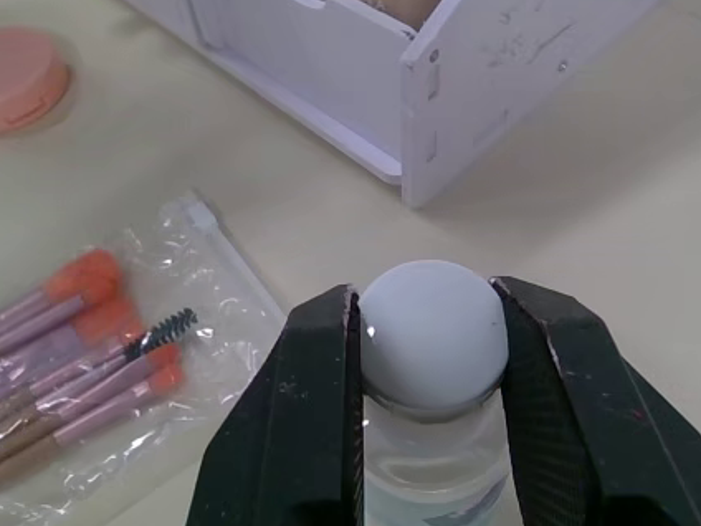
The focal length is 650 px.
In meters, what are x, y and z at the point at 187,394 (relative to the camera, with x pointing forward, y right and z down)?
(0.203, -0.050, 0.040)

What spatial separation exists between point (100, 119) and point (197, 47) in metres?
0.052

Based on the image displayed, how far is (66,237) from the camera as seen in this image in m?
0.242

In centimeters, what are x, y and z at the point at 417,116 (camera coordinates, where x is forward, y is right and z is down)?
(19.7, 2.1, -4.5)

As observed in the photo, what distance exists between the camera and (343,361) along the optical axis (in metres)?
0.073

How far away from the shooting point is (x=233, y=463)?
65mm

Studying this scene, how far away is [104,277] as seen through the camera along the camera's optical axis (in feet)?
0.729

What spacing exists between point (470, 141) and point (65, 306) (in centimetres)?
15.1

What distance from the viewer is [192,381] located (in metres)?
0.205

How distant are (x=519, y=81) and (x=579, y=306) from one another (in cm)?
16.8

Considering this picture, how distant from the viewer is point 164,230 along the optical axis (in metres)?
0.239

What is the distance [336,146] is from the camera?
0.246m

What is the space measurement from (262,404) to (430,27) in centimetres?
13.8

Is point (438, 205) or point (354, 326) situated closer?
point (354, 326)

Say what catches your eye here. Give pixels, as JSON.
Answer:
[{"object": "clear bottle", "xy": [430, 472]}]

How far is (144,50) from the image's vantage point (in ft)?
0.983

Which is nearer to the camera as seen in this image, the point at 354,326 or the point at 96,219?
the point at 354,326

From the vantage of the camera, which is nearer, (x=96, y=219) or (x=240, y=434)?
(x=240, y=434)
